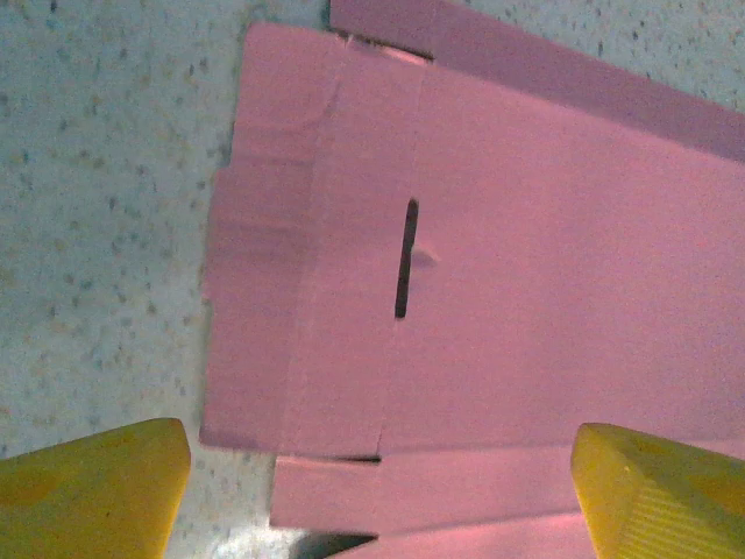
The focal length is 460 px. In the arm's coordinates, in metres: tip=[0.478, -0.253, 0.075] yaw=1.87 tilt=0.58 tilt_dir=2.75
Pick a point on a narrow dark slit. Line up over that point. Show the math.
Narrow dark slit: pixel (404, 260)
Spot straight below the gripper: (310, 377)
Gap right in the image ≈ 0.033 m
Gap up in the image ≈ 0.038 m
Image right, in the arm's axes = (cos(yaw), sin(yaw)) = (cos(1.87), sin(1.87)) = (-0.295, 0.956)
Image up, in the arm's axes = (-sin(yaw), cos(yaw)) = (-0.956, -0.295)
Move = gap right × image right + gap up × image up = 0.033 × (-0.295, 0.956) + 0.038 × (-0.956, -0.295) = (-0.046, 0.020) m
New position = tip + move = (0.478, -0.253) + (-0.046, 0.020) = (0.432, -0.233) m
Distance to move = √((-0.046)² + 0.020²) = 0.050 m
Lined up before the move (within 0.02 m)? 0.050 ≥ 0.02, so no
